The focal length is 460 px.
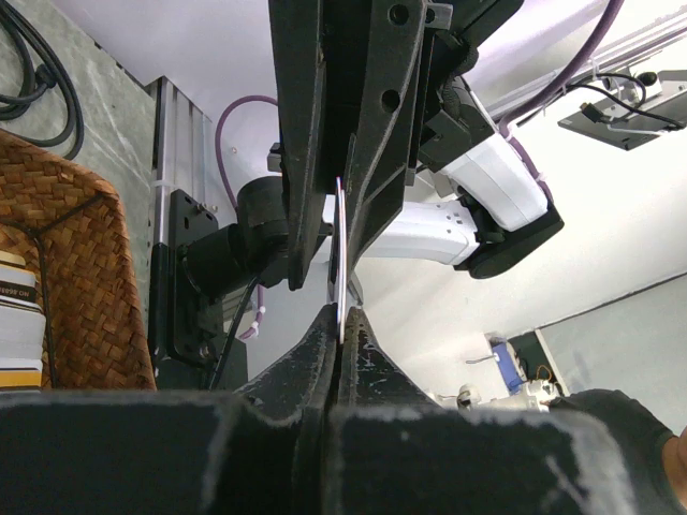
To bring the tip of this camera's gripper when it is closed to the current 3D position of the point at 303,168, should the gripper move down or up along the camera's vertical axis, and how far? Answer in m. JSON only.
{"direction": "up", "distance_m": 0.053}

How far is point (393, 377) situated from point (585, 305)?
259.9cm

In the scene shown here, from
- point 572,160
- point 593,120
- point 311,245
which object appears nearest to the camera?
point 311,245

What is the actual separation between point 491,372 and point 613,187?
1.338m

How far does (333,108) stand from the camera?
0.649 ft

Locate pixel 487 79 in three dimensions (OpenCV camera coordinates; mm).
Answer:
(234, -287, 736)

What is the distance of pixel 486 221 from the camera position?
512 mm

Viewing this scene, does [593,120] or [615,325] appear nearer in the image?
[593,120]

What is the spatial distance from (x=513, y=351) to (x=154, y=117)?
2354 mm

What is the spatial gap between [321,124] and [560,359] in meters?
2.602

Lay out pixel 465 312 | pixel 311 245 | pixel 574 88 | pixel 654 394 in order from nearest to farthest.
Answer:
pixel 311 245 < pixel 574 88 < pixel 465 312 < pixel 654 394

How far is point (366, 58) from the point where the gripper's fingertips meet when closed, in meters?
0.108

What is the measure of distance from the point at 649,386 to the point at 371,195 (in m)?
2.635

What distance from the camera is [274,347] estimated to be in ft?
1.879

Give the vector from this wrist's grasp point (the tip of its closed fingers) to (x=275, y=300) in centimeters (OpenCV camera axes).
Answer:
(-9.0, 3.9, 46.6)

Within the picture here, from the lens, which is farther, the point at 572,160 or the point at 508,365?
the point at 508,365

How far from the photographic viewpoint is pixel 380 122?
0.185m

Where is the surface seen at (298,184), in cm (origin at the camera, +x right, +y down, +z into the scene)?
(-1.7, -2.9, 18.4)

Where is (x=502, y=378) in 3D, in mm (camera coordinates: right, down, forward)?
(851, 643, 2419)

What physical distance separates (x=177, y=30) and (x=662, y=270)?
2.411 meters

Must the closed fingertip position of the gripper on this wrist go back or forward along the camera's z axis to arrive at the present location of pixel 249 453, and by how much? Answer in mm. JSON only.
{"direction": "back", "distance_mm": 108}

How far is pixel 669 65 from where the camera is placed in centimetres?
74.8

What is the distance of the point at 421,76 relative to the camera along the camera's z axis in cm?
22.7

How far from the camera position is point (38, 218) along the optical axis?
323 millimetres

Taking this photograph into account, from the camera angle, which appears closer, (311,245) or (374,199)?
(311,245)

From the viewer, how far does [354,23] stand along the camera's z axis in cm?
18.4

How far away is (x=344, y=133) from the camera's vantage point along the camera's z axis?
201 mm
